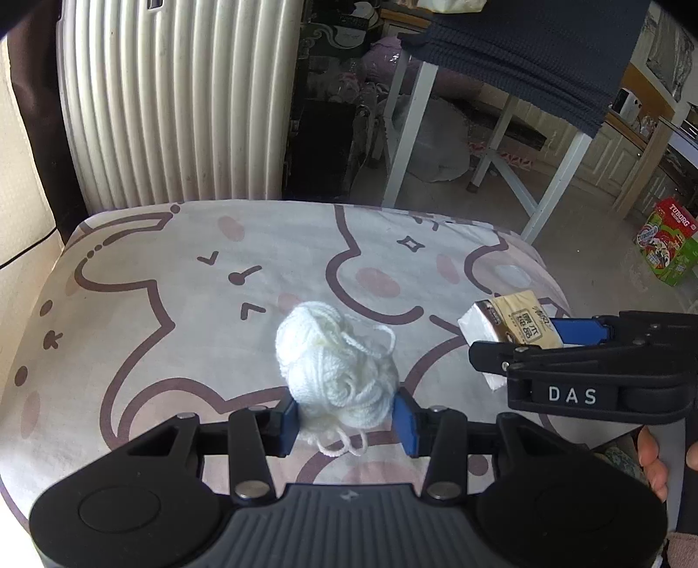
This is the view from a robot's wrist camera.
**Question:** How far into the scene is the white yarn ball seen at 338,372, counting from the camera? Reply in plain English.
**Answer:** It's 13.0cm away.

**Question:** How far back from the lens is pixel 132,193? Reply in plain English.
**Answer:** Around 39.0cm.

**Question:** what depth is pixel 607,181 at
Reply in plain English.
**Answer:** 133.5cm or so.

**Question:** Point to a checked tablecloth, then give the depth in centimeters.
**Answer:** This image doesn't seem to have a checked tablecloth in it.

